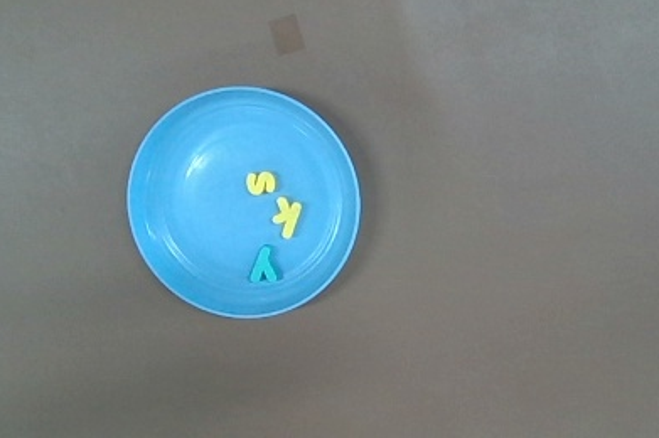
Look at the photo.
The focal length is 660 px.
Can you tell whether the blue plate seen at column 211, row 240 is broader than 13 cm? Yes or no?
=> yes
